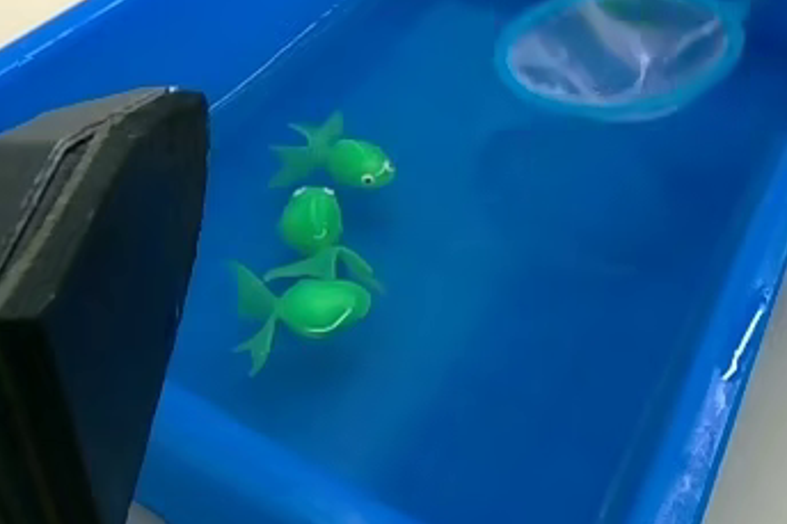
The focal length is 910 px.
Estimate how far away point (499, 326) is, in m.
0.242
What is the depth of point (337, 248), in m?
0.256
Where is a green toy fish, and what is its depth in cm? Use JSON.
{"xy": [312, 211], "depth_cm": 25.3}
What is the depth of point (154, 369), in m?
0.078
